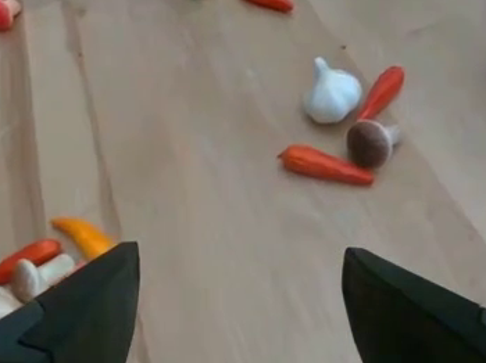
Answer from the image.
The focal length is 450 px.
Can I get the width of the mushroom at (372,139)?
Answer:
The mushroom at (372,139): about 0.027 m.
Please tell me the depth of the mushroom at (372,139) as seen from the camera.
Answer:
About 0.258 m from the camera.
